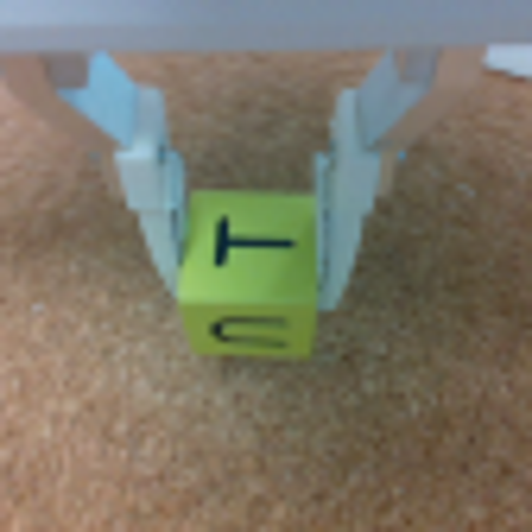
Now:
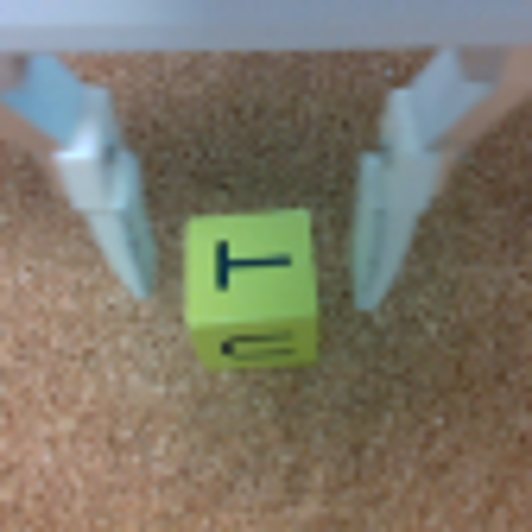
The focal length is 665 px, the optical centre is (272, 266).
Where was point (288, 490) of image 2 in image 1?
[249, 516]
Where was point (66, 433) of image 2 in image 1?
[69, 415]
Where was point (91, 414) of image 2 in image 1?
[95, 404]
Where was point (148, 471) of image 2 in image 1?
[131, 468]
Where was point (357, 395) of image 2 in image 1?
[336, 447]
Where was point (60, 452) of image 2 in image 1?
[59, 430]
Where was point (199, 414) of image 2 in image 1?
[189, 428]
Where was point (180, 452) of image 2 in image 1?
[163, 458]
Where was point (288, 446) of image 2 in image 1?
[261, 477]
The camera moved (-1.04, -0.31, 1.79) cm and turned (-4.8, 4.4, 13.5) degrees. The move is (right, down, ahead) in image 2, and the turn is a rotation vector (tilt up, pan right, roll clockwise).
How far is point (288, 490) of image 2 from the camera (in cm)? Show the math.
Same point in image 1: (249, 516)
Lens distortion: small
Corrected for the turn = (249, 516) rotated by (4.8, -4.4, -13.5) degrees = (251, 460)
Shift in x = 251 - 288 = -37 px
Pixels from centre = 251 - 272 = -21 px
Depth = (focal length * move right - pixels from centre * move ahead) / shift = (665 * (-1.04) - (-21) * 1.79) / (-37) = (-691.6 - (-37.59)) / (-37) = -654.01 / (-37) = 17.7 cm
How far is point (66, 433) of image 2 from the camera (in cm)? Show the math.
Same point in image 1: (69, 415)
Lens distortion: small
Corrected for the turn = (69, 415) rotated by (4.8, -4.4, -13.5) degrees = (51, 410)
Shift in y = 410 - 433 = -23 px
Pixels from centre = 410 - 266 = 144 px
Depth = (focal length * move down - pixels from centre * move ahead) / shift = (665 * (-0.31) - 144 * 1.79) / (-23) = (-206.15 - 257.76) / (-23) = -463.91 / (-23) = 20.2 cm
